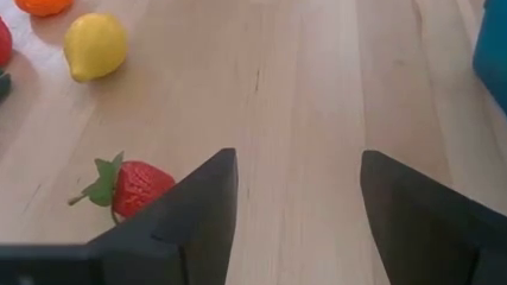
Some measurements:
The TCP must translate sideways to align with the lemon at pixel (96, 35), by 12.5 centimeters to the left.
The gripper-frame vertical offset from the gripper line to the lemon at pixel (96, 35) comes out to 1.0 centimeters up.
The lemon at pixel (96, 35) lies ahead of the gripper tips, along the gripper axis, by 17.8 centimeters.
